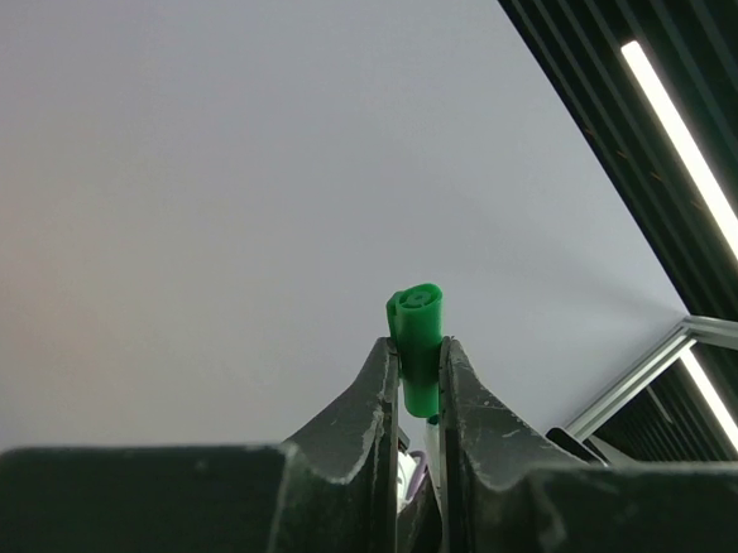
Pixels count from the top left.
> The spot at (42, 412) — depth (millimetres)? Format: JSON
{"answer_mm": 759}
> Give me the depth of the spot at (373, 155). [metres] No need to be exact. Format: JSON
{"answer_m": 0.80}
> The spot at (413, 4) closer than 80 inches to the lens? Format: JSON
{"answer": true}
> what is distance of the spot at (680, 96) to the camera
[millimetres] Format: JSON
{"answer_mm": 2204}
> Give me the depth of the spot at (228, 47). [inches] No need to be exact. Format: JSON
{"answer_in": 30}
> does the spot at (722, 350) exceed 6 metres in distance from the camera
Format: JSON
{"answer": false}
